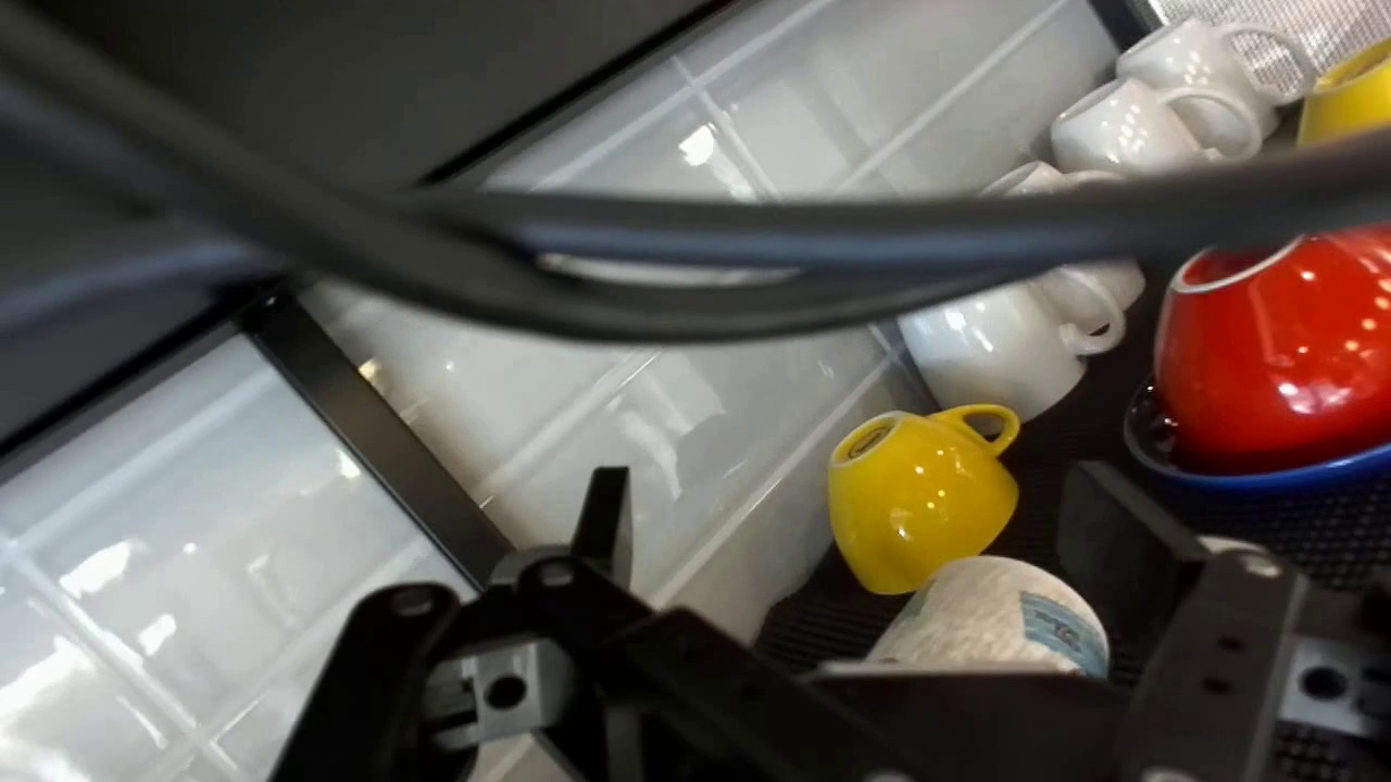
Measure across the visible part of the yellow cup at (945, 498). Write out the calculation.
Actual size ≈ 8.8 cm
Opposite edges: (829, 508), (1017, 492)
Size in the image = √((1017 − 829)² + (508 − 492)²) = 189 px
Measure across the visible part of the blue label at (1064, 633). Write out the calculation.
Actual size ≈ 2.8 cm
Opposite edges: (1020, 607), (1105, 658)
Size in the image = √((1105 − 1020)² + (658 − 607)²) = 99 px
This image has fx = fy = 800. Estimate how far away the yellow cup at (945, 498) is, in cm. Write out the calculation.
Depth = focal length × actual size ÷ size in the image = 800 × 8.8 ÷ 189 = 37.2 cm
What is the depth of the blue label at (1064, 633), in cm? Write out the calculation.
Depth = focal length × actual size ÷ size in the image = 800 × 2.8 ÷ 99 = 22.6 cm
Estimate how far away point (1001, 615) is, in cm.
22.2
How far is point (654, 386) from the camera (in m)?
0.440
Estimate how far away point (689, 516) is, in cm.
43.4
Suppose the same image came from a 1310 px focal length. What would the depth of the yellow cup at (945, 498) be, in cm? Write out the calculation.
Depth = focal length × actual size ÷ size in the image = 1310 × 8.8 ÷ 189 = 61.0 cm
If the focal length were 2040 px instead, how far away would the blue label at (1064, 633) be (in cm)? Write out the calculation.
Depth = focal length × actual size ÷ size in the image = 2040 × 2.8 ÷ 99 = 57.7 cm
